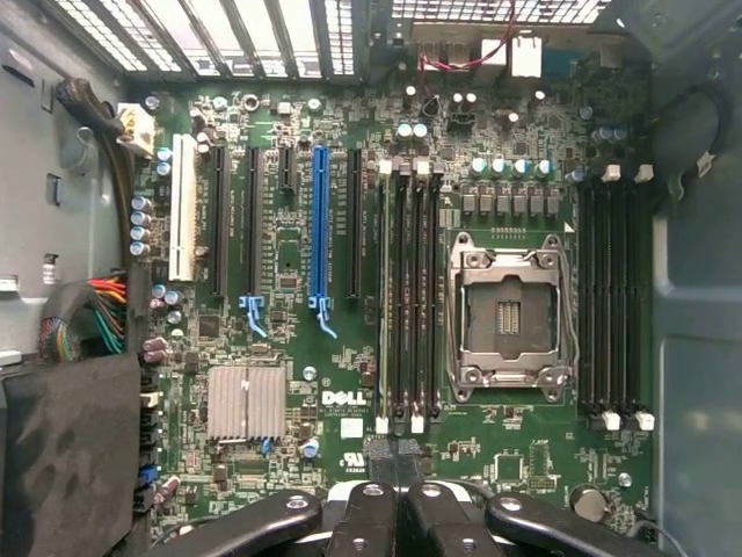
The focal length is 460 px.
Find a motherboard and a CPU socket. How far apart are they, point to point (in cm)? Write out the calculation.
Motherboard: at (406, 260), depth ≈ 28.1 cm
CPU socket: at (508, 339), depth ≈ 28.0 cm
Difference across the image ≈ 7.9 cm
Depth difference = 28.1 - 28.0 = 0.1 cm
Distance = √(difference across the image² + depth difference²) = √(7.9² + 0.1²) = 7.9 cm
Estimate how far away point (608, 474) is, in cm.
28.2
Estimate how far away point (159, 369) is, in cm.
27.7
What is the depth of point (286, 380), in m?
0.278
